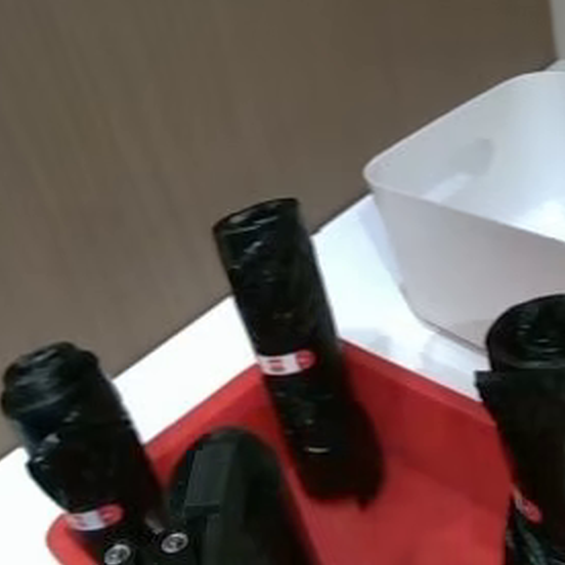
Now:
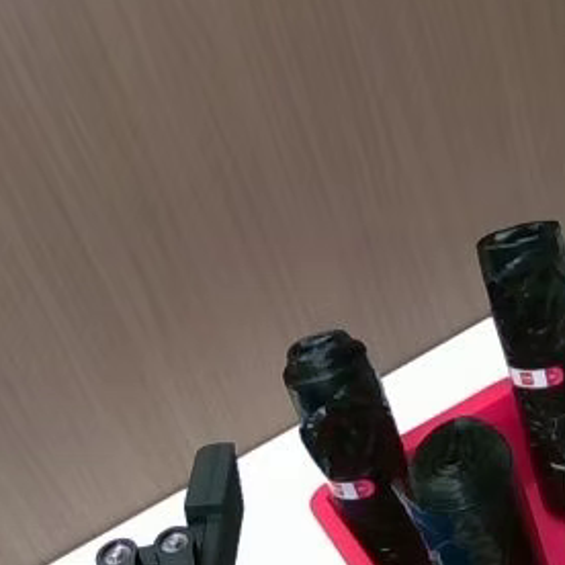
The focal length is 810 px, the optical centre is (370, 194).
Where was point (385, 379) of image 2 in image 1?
[119, 379]
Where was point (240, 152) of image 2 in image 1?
out of view
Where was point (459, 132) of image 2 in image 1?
[181, 107]
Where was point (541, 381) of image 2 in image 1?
[292, 366]
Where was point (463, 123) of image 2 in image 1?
[185, 98]
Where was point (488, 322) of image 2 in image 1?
[225, 304]
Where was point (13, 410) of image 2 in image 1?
out of view
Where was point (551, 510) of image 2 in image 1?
[312, 494]
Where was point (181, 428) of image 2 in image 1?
out of view
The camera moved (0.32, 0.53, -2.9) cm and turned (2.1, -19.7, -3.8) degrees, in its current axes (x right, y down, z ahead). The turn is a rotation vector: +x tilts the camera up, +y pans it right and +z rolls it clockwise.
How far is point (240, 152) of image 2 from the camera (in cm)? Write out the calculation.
Same point in image 1: out of view, so can't triangulate
Estimated depth ≈ 55.5 cm
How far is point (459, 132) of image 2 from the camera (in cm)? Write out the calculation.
Same point in image 1: (181, 107)
Lens distortion: small
Without the rotation = (181, 107) rotated by (-2.1, 19.7, 3.8) degrees = (468, 136)
Disparity in x = 468 - 459 = 9 px, too small to triangulate
Estimated depth ≈ 63.3 cm
